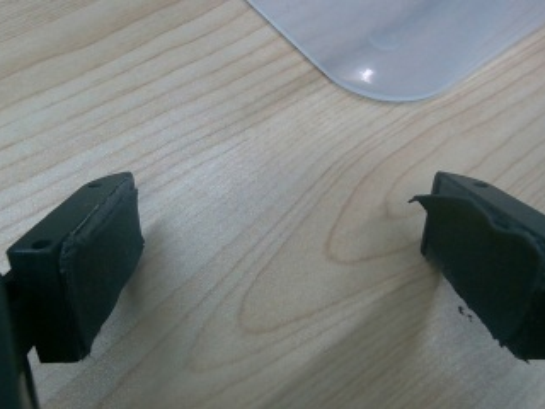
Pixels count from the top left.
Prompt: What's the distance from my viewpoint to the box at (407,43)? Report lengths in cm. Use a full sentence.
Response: The range from the camera to the box at (407,43) is 13.7cm.

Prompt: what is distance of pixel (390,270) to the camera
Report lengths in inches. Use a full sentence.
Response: The distance from the camera to pixel (390,270) is 4.0in.

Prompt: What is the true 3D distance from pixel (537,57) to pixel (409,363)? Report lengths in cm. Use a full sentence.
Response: The segment joining pixel (537,57) and pixel (409,363) has a length of 12.1cm.

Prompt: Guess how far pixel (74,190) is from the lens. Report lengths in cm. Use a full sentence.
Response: Along the camera's viewing axis, pixel (74,190) is 10.7cm out.

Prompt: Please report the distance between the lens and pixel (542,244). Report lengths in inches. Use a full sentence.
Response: Pixel (542,244) lies at roughly 2.5in from the camera.

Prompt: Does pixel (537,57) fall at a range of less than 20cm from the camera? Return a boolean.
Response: True

